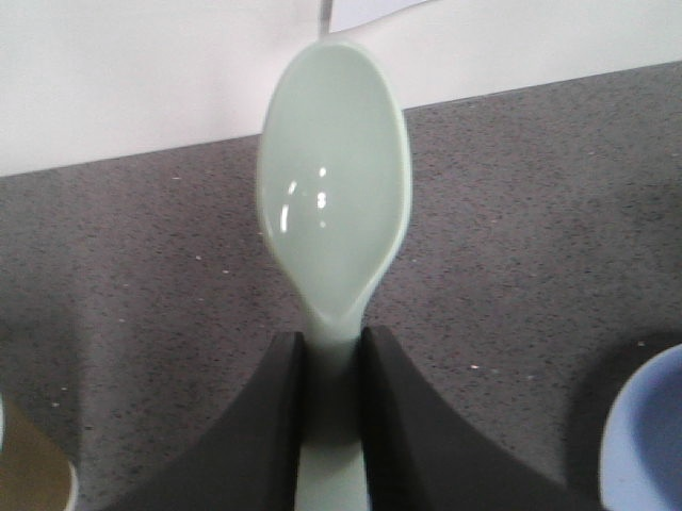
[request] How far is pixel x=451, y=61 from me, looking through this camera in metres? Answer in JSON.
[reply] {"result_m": 0.467}
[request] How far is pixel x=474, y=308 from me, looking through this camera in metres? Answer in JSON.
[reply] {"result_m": 0.386}
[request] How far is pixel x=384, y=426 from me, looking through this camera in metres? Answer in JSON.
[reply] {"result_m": 0.085}
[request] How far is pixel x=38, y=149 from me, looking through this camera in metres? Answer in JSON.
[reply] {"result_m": 0.424}
